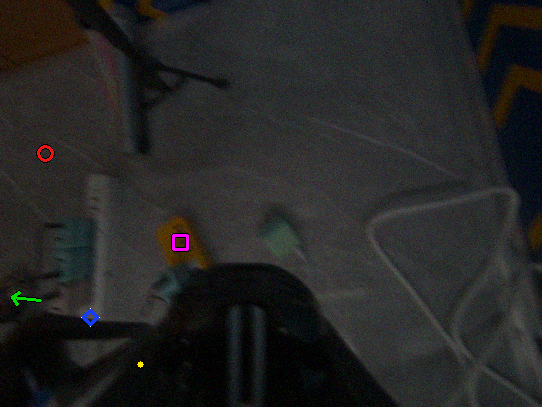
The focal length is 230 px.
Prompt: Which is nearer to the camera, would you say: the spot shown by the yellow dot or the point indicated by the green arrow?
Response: the spot shown by the yellow dot

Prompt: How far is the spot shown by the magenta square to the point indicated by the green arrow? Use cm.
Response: about 30.5 centimetres

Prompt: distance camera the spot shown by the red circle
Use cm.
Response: about 37.1 centimetres

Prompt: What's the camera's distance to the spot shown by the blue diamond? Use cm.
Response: about 32.1 centimetres

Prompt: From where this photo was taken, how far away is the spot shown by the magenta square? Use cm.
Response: about 31.6 centimetres

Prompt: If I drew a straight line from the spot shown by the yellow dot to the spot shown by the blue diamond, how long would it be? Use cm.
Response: about 36.6 centimetres

